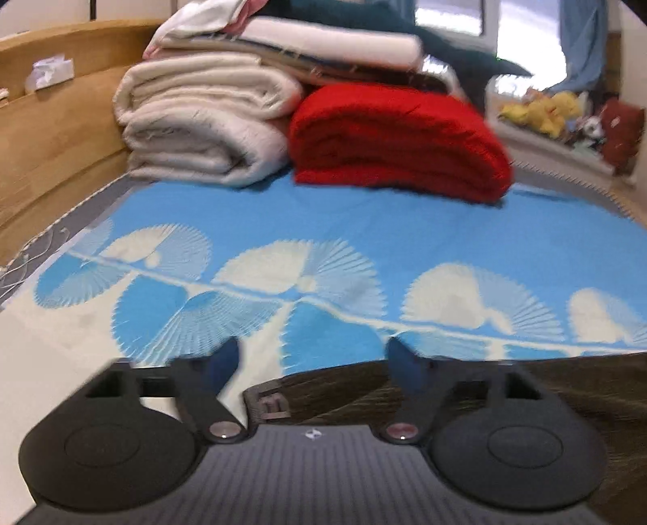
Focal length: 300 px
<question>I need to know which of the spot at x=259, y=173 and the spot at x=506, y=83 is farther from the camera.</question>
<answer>the spot at x=506, y=83</answer>
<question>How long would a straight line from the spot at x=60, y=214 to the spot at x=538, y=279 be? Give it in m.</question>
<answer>approximately 1.24 meters</answer>
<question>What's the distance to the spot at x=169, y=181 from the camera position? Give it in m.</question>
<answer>approximately 0.83 meters</answer>
